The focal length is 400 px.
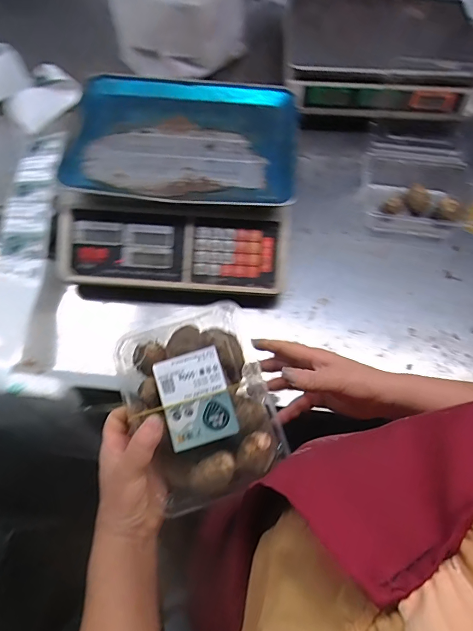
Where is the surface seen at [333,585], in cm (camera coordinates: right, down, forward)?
(4.6, 12.7, 18.7)

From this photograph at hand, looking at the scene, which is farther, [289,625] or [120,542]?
[120,542]

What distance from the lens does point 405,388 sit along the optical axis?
37.6cm

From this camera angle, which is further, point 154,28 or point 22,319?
point 154,28

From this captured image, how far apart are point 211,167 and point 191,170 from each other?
2.8 cm

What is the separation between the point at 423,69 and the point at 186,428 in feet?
1.984

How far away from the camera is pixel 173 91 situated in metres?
0.590

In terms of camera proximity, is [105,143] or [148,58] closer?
[105,143]

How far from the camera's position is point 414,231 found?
2.037 feet

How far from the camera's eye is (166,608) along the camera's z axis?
99.2 centimetres

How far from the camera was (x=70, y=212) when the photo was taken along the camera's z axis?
1.787 ft

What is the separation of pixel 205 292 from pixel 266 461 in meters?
0.276

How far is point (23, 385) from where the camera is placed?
1.492 ft

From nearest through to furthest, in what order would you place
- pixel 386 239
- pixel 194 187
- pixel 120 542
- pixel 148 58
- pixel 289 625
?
pixel 289 625, pixel 120 542, pixel 194 187, pixel 386 239, pixel 148 58

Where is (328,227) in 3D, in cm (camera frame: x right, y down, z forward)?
(14.8, -14.2, 63.9)

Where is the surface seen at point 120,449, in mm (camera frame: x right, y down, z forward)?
(-107, 124, 367)

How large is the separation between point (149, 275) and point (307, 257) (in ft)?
0.791

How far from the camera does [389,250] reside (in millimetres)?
615

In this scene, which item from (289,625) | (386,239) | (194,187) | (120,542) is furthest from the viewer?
(386,239)

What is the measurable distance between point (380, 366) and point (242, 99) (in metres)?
0.438

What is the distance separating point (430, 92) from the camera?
0.637 metres

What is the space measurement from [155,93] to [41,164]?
0.197 metres

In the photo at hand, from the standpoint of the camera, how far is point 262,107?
59.6 cm
